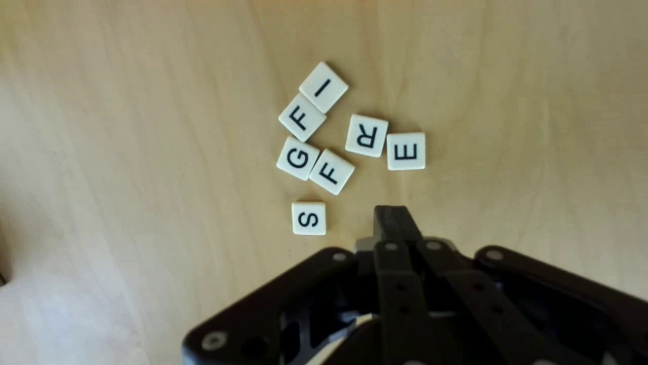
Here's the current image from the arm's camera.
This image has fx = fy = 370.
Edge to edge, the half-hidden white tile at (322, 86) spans 18 millimetres.
